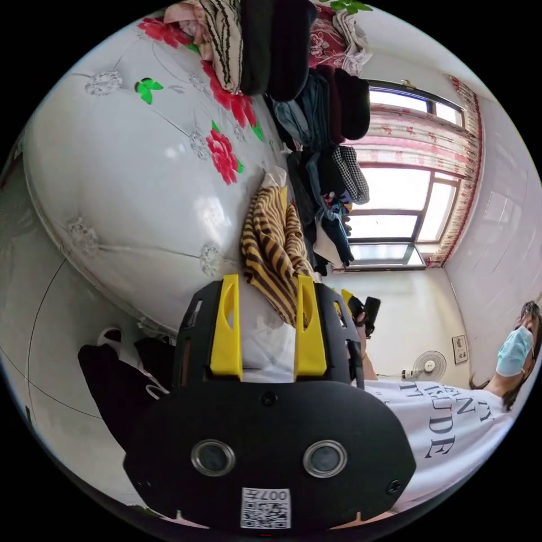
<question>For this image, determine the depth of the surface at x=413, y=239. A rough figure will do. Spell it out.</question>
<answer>one hundred eighty centimetres</answer>
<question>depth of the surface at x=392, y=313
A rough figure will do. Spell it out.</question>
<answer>one hundred eighty-eight centimetres</answer>
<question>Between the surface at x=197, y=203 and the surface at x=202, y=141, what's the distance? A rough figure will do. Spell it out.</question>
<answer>eight centimetres</answer>
